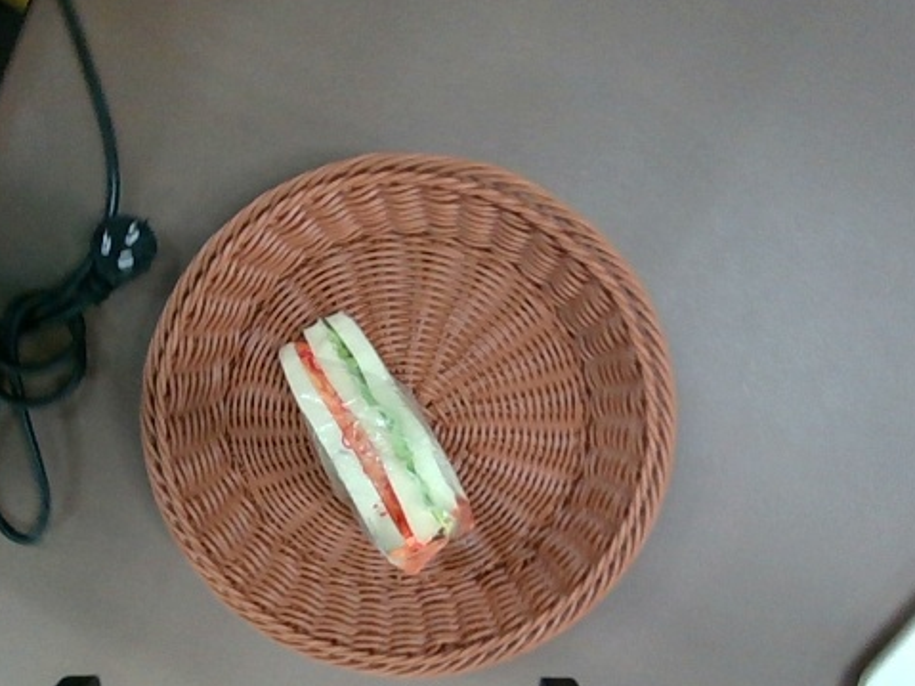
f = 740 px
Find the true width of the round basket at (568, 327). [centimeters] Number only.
28.8

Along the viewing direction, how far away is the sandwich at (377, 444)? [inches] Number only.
14.5

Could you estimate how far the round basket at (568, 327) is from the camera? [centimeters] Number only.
42.7

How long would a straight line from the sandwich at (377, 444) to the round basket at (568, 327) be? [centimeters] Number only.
14.2

